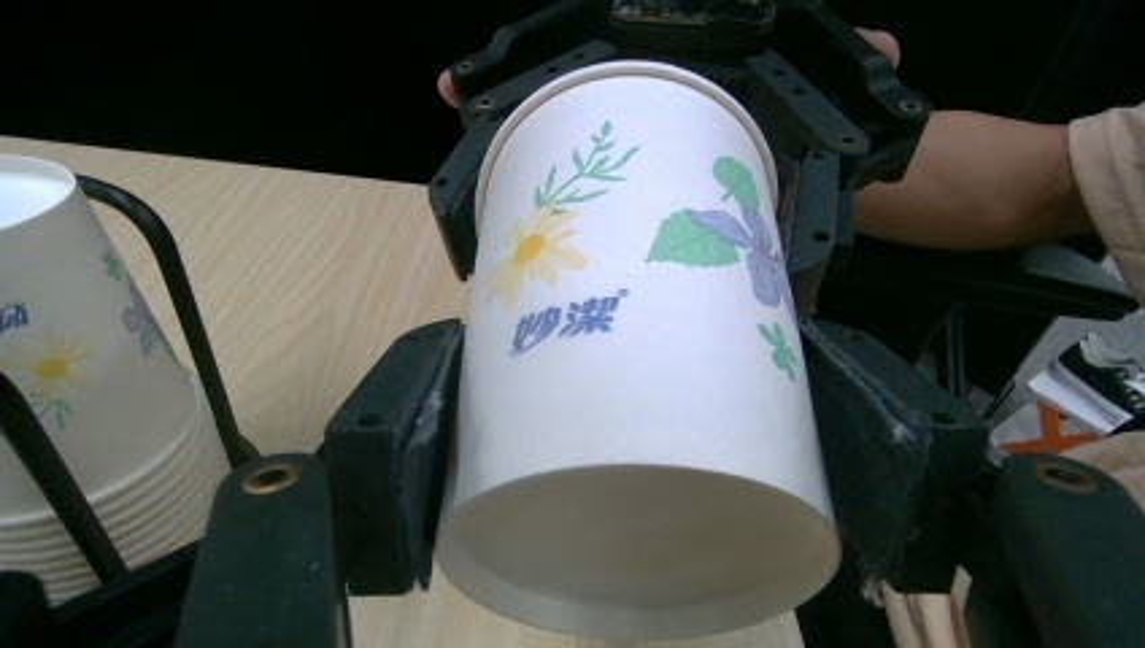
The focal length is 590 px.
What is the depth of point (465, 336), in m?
0.089
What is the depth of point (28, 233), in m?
0.136
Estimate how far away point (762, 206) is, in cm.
9.1
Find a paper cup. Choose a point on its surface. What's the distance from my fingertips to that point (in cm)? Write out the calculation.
Where the fingertips would meet: pixel (622, 363), depth ≈ 11.4 cm
Paper cup: pixel (638, 525), depth ≈ 7.0 cm
Ahead = object depth - fingertip depth = 7.0 - 11.4 = -4.4 cm
Right of the fingertips ≈ -0.2 cm
Down from the fingertips ≈ 1.6 cm
Straight-line distance = sqrt(ahead^2 + right^2 + down^2) = sqrt((-4.4)^2 + (-0.2)^2 + 1.6^2) = 4.7 cm
